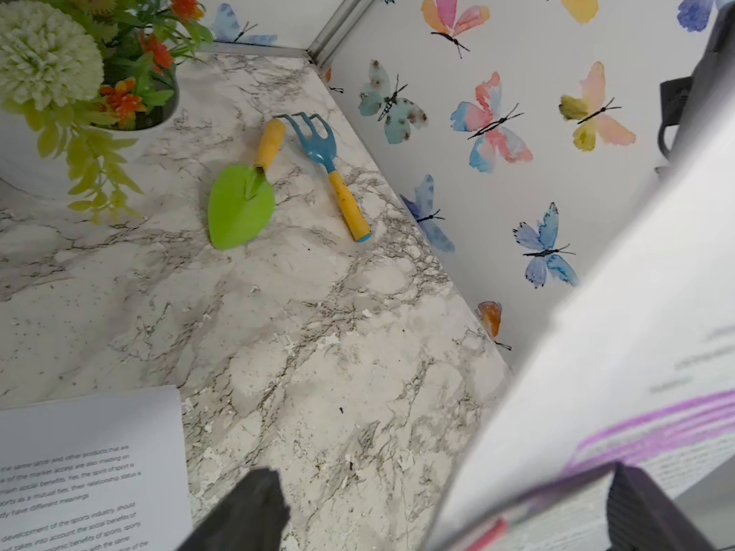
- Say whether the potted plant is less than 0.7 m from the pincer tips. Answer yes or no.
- Yes.
